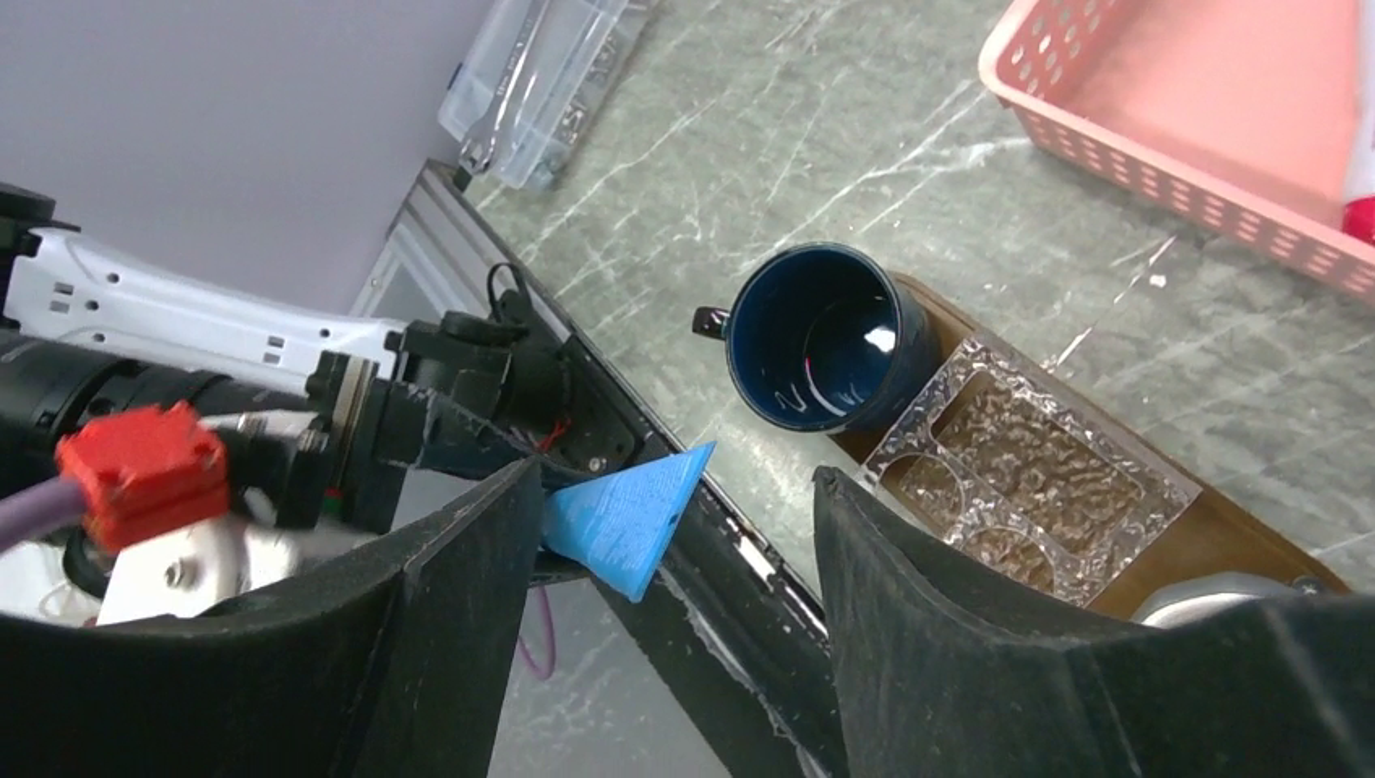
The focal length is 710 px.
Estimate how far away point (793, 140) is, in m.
0.476
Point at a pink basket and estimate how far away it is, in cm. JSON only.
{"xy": [1186, 96], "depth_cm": 35.1}
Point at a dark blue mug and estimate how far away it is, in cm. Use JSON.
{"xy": [832, 344], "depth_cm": 40.6}
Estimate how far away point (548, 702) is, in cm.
54.1
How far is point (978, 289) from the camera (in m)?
0.400
